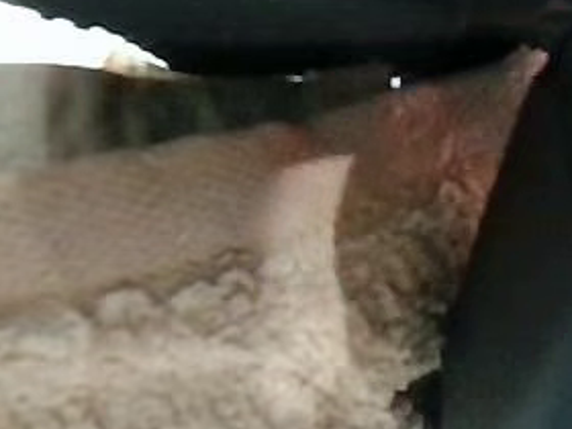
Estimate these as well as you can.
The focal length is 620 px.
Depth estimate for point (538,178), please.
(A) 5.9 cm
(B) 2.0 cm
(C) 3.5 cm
(A) 5.9 cm
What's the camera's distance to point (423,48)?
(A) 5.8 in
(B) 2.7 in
(B) 2.7 in
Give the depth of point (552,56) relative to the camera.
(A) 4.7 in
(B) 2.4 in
(B) 2.4 in
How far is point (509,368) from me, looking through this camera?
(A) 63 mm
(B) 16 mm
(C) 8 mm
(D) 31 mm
(A) 63 mm
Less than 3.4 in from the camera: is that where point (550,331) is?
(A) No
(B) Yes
(B) Yes
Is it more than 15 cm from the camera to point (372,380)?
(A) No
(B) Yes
(A) No
